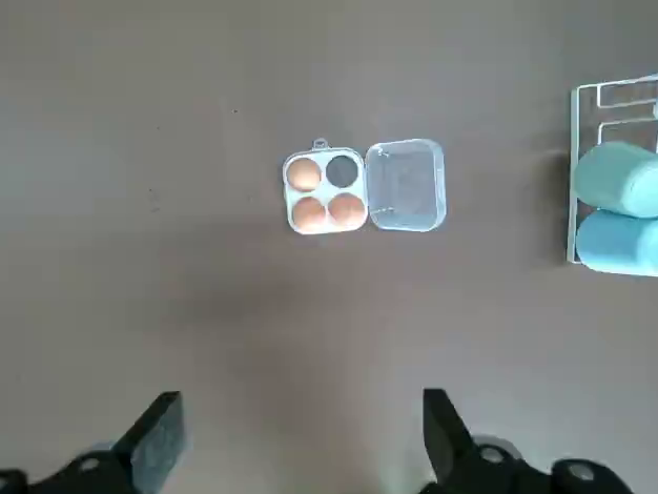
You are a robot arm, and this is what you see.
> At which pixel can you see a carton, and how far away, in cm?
(328, 189), 51.4 cm
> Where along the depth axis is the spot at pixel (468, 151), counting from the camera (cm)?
52.9 cm
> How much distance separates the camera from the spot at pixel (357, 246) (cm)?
55.7 cm
